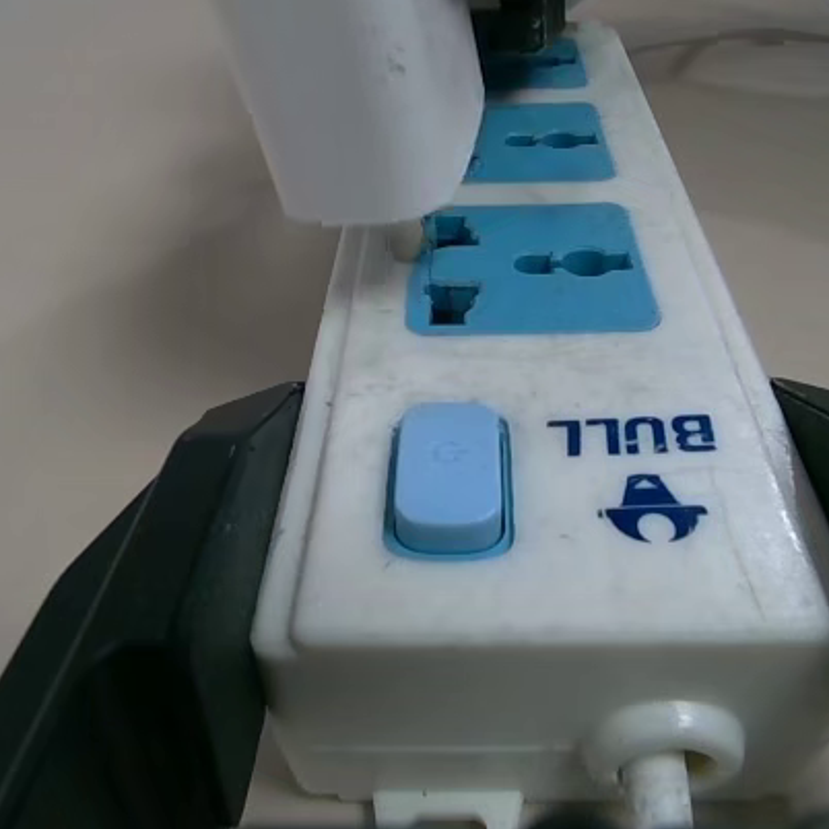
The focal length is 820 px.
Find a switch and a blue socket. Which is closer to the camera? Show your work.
Switch: at (446, 479), depth ≈ 8.1 cm
Blue socket: at (541, 269), depth ≈ 12.2 cm
Depths: 8.1 < 12.2
Closer to the camera: switch
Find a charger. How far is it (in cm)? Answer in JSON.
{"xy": [341, 23], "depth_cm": 8.2}
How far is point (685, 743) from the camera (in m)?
0.076
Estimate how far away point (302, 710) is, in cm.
7.8
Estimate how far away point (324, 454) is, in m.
0.088
